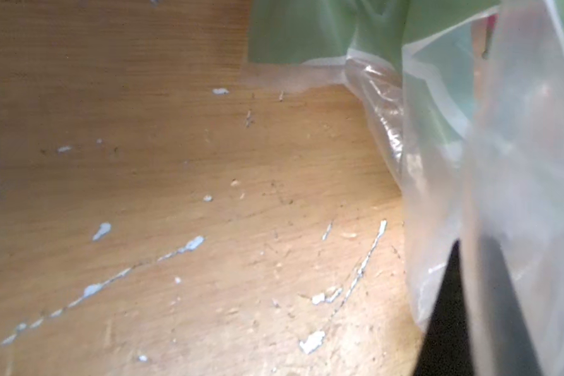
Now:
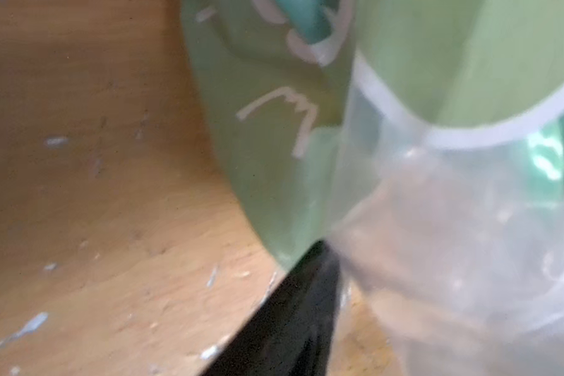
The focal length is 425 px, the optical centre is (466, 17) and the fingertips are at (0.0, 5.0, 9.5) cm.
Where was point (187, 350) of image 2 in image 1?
[302, 293]
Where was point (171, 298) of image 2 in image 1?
[293, 244]
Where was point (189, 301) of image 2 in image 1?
[306, 250]
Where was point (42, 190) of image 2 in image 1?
[207, 132]
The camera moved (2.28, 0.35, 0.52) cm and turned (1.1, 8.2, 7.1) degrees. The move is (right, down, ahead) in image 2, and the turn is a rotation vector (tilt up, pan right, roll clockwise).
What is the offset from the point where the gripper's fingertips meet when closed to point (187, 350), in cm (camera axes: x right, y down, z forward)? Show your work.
Match in image 1: (302, 293)
Lens distortion: small
Without the rotation = (302, 293) rotated by (-1.1, -8.2, -7.1) degrees = (265, 347)
Shift in x = 265 - 187 = 78 px
Pixels from centre = 265 - 466 = -201 px
Depth = (focal length × move right - pixels from centre × move ahead) / shift = (425 × 2.28 - (-201) × 0.52) / 78 = (969 - (-104.52)) / 78 = 1073.52 / 78 = 13.8 cm
Right of the camera ≈ -9.2 cm
Down from the camera ≈ 10.2 cm
From the fingertips = (right, down, depth) - fingertips = (-9.2, 10.2, 13.8) - (0.0, 5.0, 9.5) = (-9.2, 5.2, 4.3) cm
Would the fingertips close on that exact spot? no
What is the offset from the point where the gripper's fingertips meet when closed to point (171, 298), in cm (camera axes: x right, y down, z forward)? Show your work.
Match in image 1: (293, 244)
Lens distortion: small
Without the rotation = (293, 244) rotated by (-1.1, -8.2, -7.1) degrees = (248, 296)
Shift in x = 248 - 171 = 77 px
Pixels from centre = 248 - 466 = -218 px
Depth = (focal length × move right - pixels from centre × move ahead) / shift = (425 × 2.28 - (-218) × 0.52) / 77 = (969 - (-113.36)) / 77 = 1082.36 / 77 = 14.1 cm
Right of the camera ≈ -9.9 cm
Down from the camera ≈ 8.8 cm
From the fingertips = (right, down, depth) - fingertips = (-9.9, 8.8, 14.1) - (0.0, 5.0, 9.5) = (-9.9, 3.8, 4.6) cm
Would the fingertips close on that exact spot? no
